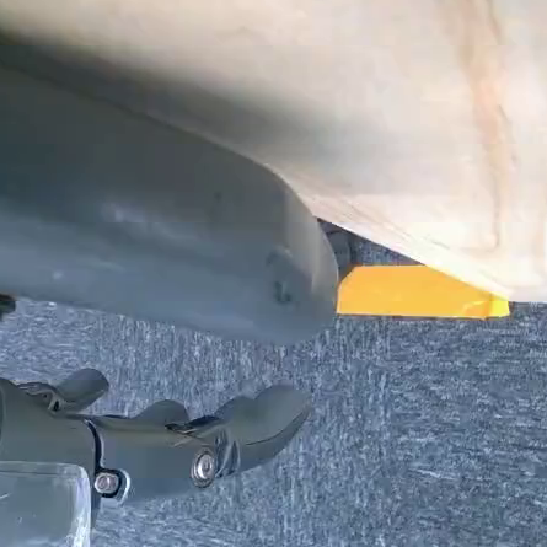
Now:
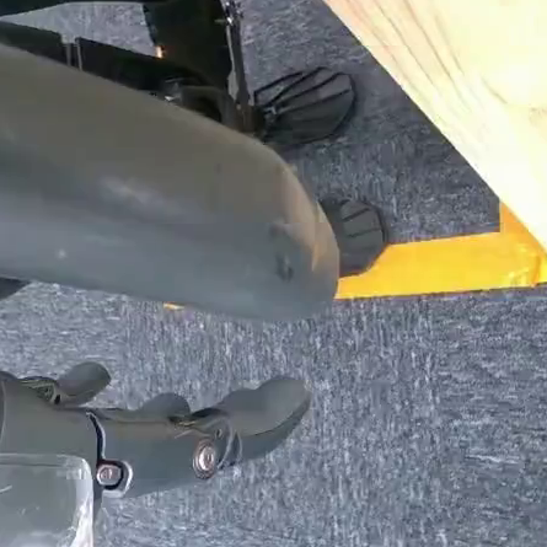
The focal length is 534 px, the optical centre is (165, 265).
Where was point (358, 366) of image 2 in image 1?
[318, 378]
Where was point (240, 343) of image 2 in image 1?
[208, 346]
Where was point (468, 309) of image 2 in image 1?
[423, 334]
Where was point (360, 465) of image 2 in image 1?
[312, 470]
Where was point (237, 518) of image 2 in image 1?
[194, 510]
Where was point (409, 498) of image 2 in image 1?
[355, 503]
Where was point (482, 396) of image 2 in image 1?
[428, 416]
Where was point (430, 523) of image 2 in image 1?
[371, 527]
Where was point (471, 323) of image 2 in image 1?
[425, 348]
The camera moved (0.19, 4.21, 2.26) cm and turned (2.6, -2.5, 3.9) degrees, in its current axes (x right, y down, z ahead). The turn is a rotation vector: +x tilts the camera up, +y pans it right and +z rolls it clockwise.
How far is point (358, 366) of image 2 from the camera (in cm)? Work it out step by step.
In image 1: (318, 378)
Lens distortion: small
Corrected for the turn = (318, 378) rotated by (-2.6, 2.5, -3.9) degrees = (354, 394)
Parallax in y = 394 − 366 = 28 px
Pixels from centre = 394 − 265 = 129 px
Depth = (focal length × move down − pixels from centre × move ahead) ÷ parallax = (534 × 4.21 − 129 × 2.26) ÷ 28 = (2248.14 − 291.54) ÷ 28 = 1956.6 ÷ 28 = 69.9 cm
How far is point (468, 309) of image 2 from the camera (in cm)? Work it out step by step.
In image 1: (423, 334)
Lens distortion: small
Corrected for the turn = (423, 334) rotated by (-2.6, 2.5, -3.9) degrees = (459, 342)
Parallax in y = 342 − 309 = 33 px
Pixels from centre = 342 − 265 = 77 px
Depth = (focal length × move down − pixels from centre × move ahead) ÷ parallax = (534 × 4.21 − 77 × 2.26) ÷ 33 = (2248.14 − 174.02) ÷ 33 = 2074.12 ÷ 33 = 62.9 cm
